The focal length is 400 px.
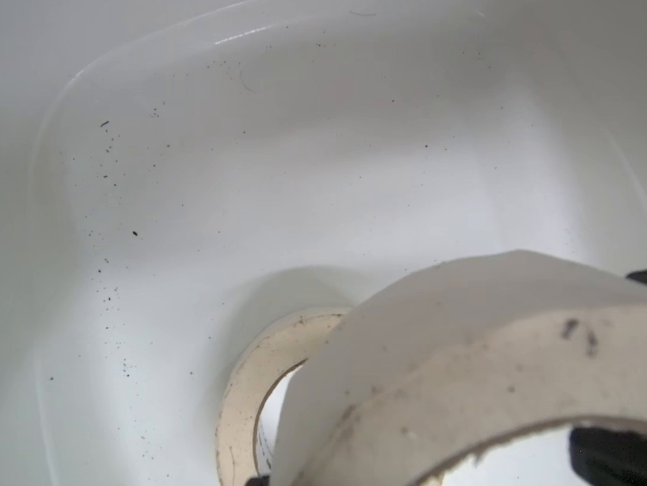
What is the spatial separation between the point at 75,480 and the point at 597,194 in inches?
12.18

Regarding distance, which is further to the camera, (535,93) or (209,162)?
(535,93)

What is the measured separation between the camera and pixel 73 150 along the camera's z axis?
21.3cm

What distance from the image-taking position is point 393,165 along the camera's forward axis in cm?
23.2

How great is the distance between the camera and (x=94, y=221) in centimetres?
21.2

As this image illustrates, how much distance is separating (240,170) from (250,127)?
0.075ft

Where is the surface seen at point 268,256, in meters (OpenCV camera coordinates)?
(-0.031, 0.008, 0.221)

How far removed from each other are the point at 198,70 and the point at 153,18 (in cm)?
3.1

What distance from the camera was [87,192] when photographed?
0.697 feet

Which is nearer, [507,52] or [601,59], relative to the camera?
[601,59]

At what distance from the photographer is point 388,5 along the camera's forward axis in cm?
23.5

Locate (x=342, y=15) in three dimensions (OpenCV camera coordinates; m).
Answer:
(0.010, -0.118, 0.231)

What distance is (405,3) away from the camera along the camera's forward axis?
23.6 cm

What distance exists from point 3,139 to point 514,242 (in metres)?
0.268

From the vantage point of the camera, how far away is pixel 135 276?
213 mm

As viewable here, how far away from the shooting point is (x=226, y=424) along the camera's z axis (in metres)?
0.180

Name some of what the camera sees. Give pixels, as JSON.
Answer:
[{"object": "pinched cream masking-tape roll", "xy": [473, 369]}]

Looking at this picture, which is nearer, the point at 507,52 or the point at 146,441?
the point at 146,441
